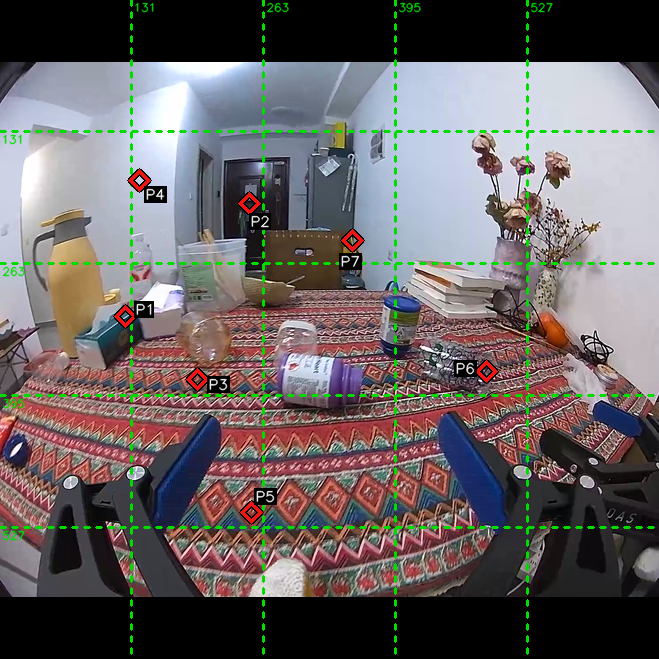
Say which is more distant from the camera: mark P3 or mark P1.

mark P1

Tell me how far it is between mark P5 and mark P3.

9.5 inches

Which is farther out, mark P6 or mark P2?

mark P2

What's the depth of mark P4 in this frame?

76.1 inches

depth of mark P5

7.4 inches

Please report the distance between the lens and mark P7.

122.5 inches

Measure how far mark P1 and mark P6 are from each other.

25.2 inches

